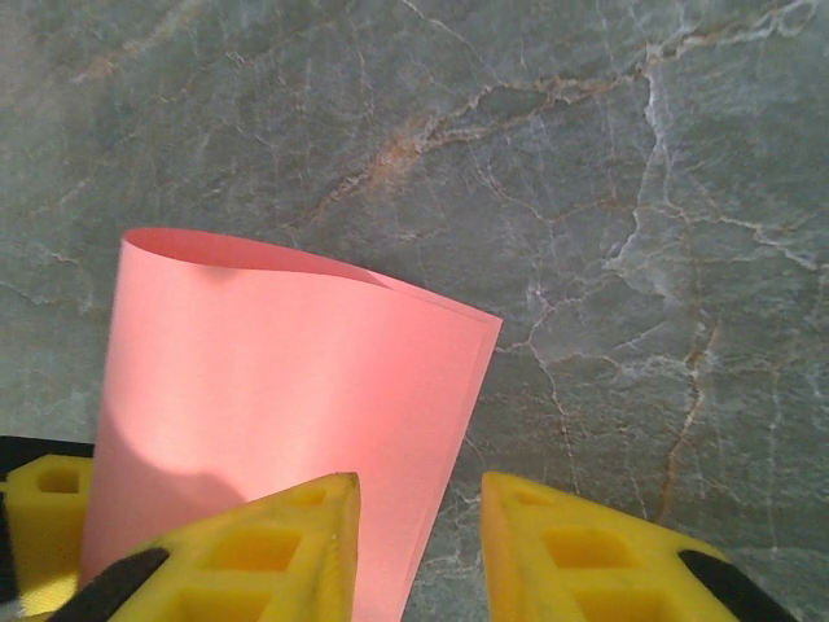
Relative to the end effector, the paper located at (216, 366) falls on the left.
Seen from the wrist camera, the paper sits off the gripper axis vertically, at 0.6 inches up.
